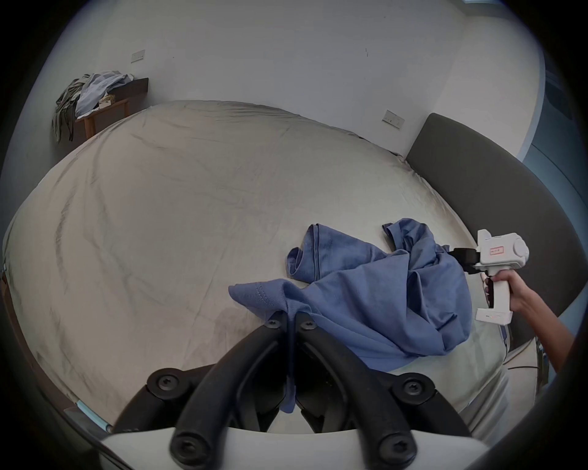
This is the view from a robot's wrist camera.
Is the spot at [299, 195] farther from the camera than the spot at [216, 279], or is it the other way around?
spot at [299, 195]
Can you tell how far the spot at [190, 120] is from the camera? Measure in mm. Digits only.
542
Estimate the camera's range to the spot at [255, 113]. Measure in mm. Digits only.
810
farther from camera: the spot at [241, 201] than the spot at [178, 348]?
Yes
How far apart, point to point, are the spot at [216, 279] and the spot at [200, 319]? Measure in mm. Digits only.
53
